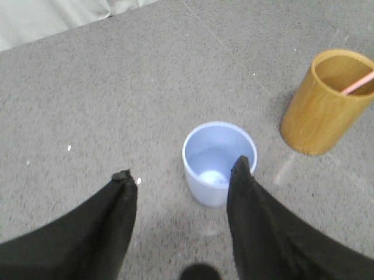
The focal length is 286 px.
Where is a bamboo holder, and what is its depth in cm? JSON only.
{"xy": [325, 102], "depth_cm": 33.0}
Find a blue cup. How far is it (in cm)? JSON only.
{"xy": [219, 160], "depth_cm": 38.0}
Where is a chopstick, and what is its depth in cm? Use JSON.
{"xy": [358, 85], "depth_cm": 34.3}
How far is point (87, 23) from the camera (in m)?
0.589
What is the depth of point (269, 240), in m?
0.083
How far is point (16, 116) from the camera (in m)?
0.459
